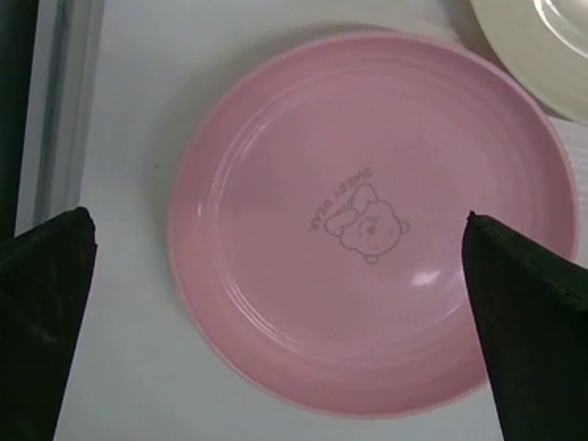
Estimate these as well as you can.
Need the left-right offset of the pink plate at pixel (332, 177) wrt the fingertips.
Right by 1.9 cm.
